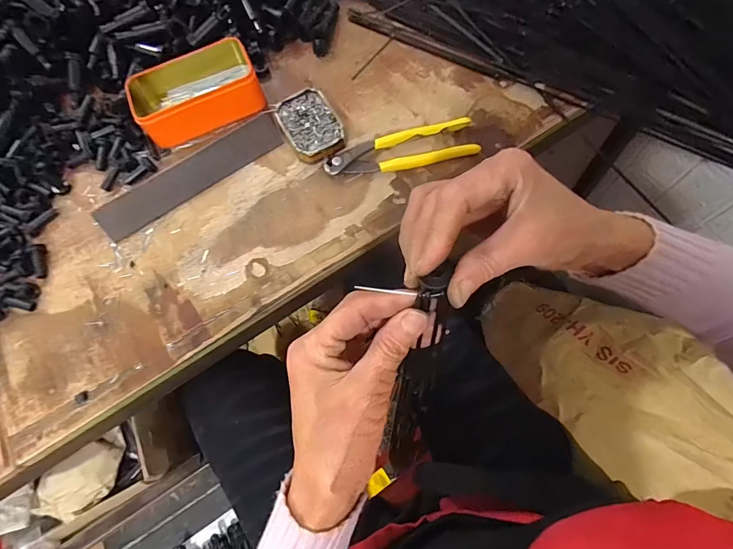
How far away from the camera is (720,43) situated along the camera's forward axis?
15.06 inches

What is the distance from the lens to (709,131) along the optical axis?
401 millimetres

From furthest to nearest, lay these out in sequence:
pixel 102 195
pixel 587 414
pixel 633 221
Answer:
pixel 587 414, pixel 102 195, pixel 633 221

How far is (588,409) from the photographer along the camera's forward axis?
71.6 centimetres

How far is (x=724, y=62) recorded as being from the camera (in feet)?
1.260

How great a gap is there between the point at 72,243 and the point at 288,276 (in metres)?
0.252

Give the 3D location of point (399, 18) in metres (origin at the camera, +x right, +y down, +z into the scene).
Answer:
(0.042, -0.323, 0.501)

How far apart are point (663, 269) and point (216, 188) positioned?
445 millimetres

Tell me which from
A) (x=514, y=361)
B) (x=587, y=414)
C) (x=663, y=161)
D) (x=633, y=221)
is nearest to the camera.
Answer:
(x=633, y=221)

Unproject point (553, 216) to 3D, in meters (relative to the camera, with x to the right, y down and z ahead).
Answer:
(0.104, -0.032, 0.222)

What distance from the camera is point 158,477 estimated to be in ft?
2.838

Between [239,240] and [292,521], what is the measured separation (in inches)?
11.33

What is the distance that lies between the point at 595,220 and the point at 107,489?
3.319 ft

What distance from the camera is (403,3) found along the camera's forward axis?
19.69 inches

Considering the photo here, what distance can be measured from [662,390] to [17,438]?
895 millimetres

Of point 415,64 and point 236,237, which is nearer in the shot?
point 236,237

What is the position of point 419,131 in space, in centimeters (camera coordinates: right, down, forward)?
(5.9, -15.8, 44.0)

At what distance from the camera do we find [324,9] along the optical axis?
20.41 inches

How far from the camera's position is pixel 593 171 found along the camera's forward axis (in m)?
0.764

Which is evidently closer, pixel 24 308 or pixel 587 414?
pixel 24 308

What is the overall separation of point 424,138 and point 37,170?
0.451 m

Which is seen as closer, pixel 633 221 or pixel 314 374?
pixel 314 374

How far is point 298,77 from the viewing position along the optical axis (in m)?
0.499
